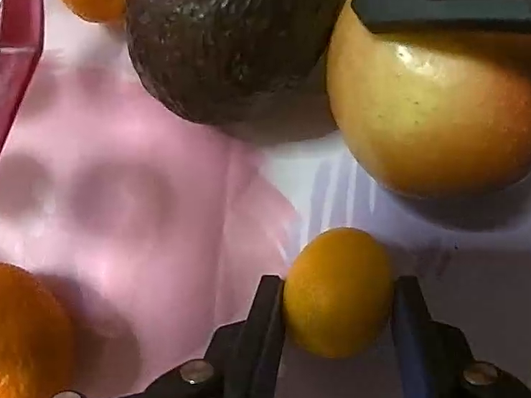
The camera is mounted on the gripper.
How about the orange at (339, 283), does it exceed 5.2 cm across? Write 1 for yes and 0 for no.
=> 0
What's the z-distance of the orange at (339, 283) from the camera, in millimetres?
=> 106 mm
